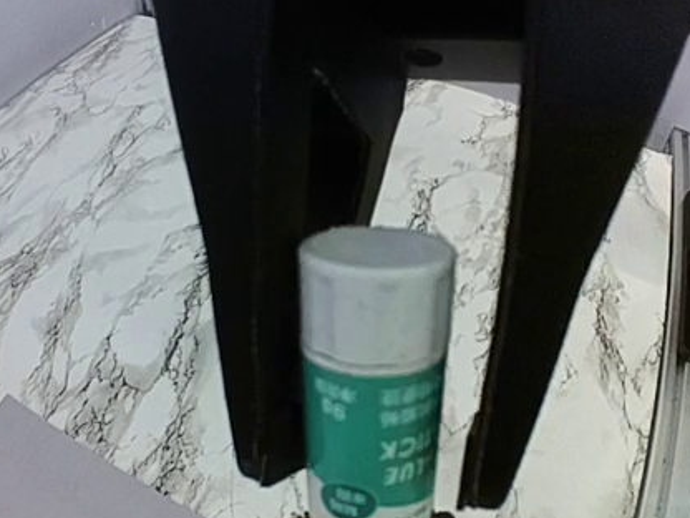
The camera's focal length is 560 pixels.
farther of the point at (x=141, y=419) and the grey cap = point at (x=141, y=419)
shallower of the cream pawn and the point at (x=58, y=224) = Not visible.
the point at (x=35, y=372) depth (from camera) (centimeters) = 34.3
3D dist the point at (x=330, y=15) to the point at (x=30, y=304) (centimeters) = 39.5
